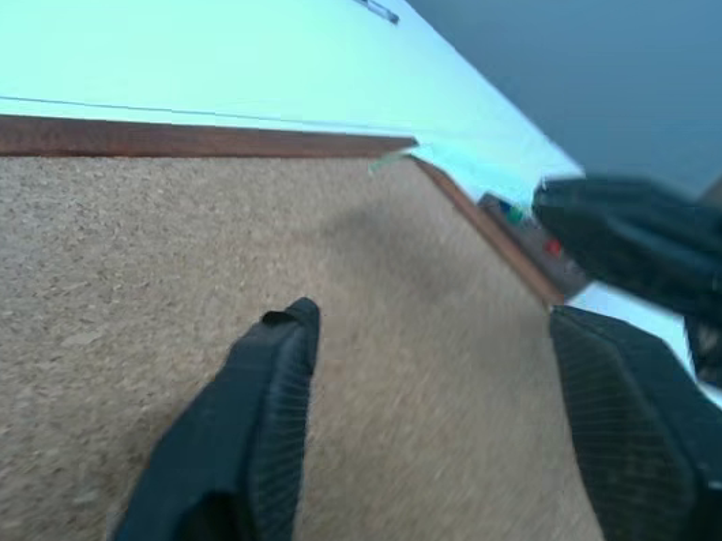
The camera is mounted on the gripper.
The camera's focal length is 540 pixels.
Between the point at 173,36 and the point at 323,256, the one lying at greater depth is the point at 173,36.
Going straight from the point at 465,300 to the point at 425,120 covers 21 centimetres.
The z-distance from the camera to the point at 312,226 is 22 centimetres.
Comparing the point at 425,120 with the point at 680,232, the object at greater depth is the point at 425,120.
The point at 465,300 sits 24 centimetres from the camera.
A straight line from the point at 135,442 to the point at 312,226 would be 12 centimetres long.
